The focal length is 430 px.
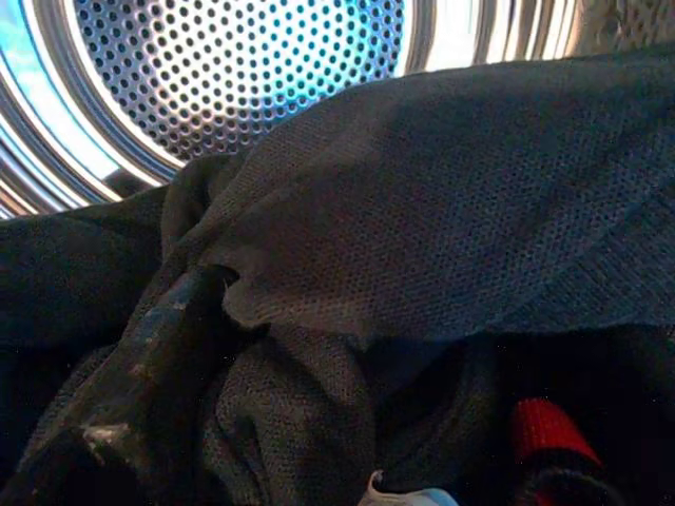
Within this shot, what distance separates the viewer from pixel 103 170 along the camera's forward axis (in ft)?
1.419

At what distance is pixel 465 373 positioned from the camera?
7.8cm

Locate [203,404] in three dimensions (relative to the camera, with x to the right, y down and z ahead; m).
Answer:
(-0.022, 0.024, 0.069)

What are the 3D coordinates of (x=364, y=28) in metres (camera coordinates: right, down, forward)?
(0.024, -0.228, 0.437)

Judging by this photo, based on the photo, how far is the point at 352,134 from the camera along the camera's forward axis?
71 millimetres

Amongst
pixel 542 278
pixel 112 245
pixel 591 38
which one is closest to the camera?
pixel 542 278

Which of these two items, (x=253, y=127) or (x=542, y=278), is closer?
(x=542, y=278)

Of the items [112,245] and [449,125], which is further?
[112,245]

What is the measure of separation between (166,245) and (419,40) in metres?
0.426

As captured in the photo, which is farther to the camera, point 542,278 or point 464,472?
point 464,472

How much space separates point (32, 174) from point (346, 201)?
0.459 meters

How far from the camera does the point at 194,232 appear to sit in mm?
93

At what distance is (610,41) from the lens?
39.1 cm

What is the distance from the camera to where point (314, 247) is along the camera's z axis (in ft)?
0.215

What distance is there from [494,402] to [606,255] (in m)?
0.039

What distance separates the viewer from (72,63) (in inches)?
15.75

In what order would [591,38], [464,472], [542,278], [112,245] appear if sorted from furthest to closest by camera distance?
1. [591,38]
2. [112,245]
3. [464,472]
4. [542,278]

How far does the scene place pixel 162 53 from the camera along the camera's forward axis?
0.415 meters

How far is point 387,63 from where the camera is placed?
452mm

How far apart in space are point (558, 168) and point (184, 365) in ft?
0.197

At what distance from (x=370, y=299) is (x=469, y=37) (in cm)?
47.1

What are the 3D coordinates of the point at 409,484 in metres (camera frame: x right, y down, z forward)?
(0.013, 0.043, 0.080)

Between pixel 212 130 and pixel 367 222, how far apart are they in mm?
428
